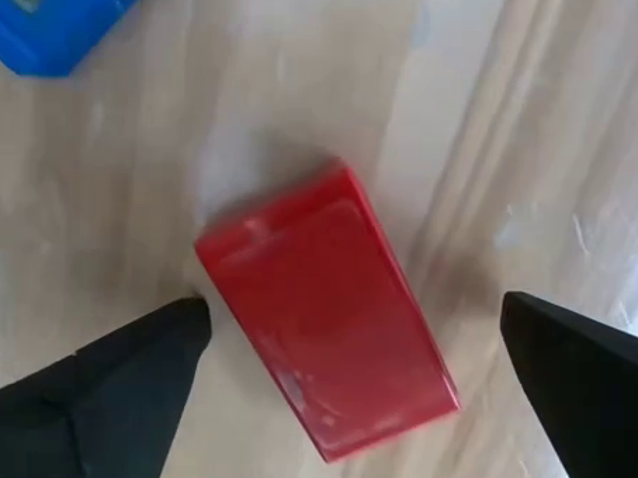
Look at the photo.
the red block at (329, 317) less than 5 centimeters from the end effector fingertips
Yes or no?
yes
